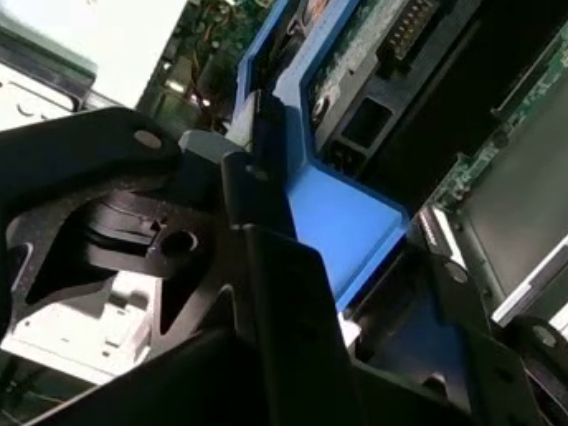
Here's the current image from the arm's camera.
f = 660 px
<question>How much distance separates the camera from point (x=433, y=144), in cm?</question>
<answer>13 cm</answer>
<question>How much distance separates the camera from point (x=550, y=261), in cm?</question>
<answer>36 cm</answer>
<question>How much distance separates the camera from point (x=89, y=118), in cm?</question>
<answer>11 cm</answer>
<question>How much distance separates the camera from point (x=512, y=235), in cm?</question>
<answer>41 cm</answer>
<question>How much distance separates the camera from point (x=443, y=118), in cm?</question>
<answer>13 cm</answer>
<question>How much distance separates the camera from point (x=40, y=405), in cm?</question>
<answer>176 cm</answer>
